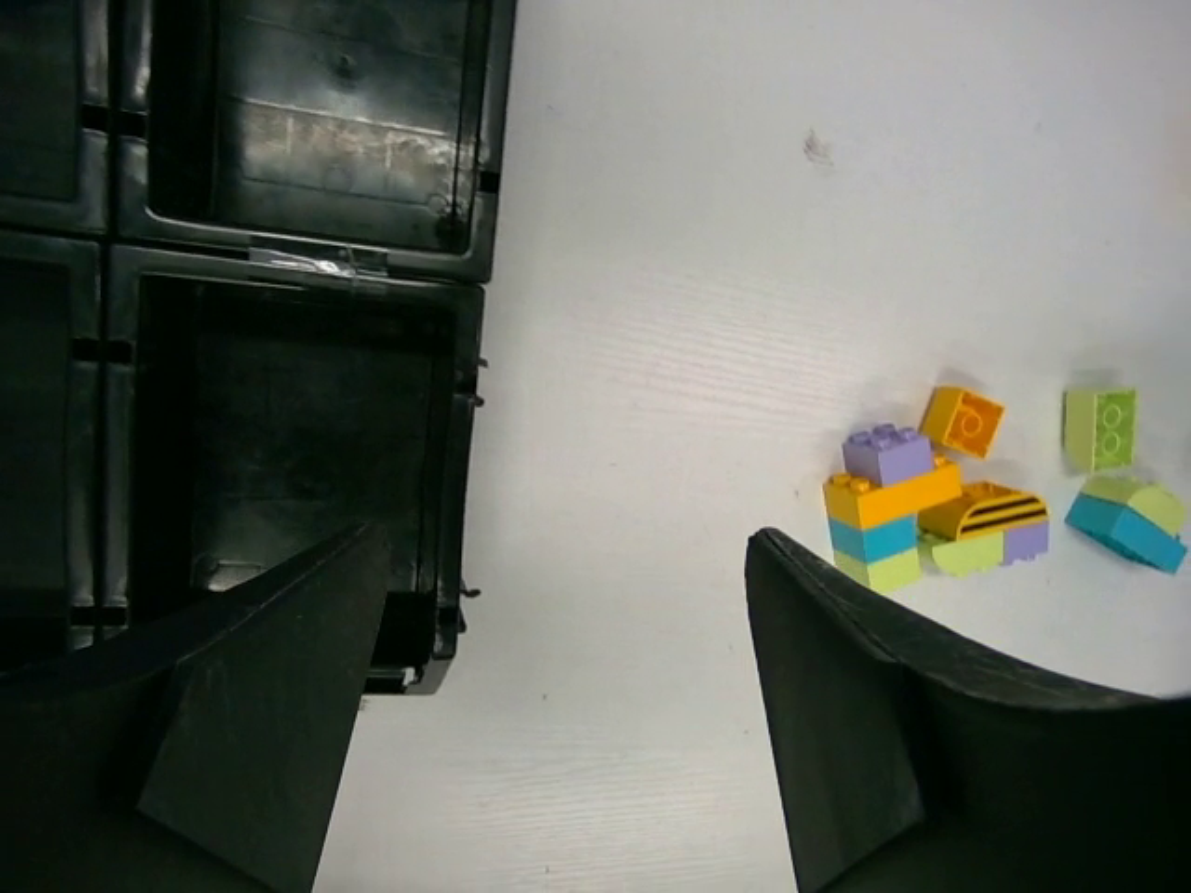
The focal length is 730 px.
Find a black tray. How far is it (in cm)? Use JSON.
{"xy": [304, 125], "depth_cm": 30.1}
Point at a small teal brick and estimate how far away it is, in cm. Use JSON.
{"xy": [896, 538], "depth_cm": 37.8}
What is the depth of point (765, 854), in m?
0.428
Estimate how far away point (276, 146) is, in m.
0.299
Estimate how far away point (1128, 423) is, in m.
0.421
